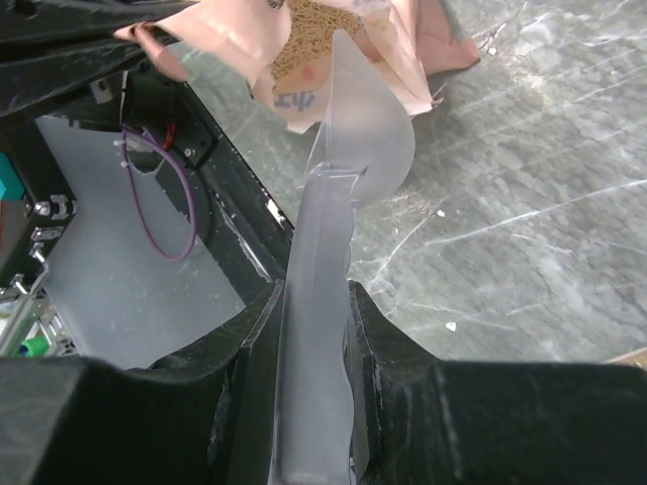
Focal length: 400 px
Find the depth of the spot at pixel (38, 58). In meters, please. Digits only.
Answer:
0.188
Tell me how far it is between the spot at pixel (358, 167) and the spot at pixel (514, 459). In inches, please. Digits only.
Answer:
5.8
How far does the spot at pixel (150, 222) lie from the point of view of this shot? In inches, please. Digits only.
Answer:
21.9
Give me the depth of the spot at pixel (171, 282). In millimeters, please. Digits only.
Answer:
550
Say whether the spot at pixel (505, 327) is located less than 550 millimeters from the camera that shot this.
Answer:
yep
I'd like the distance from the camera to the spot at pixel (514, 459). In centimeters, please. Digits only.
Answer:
2.9
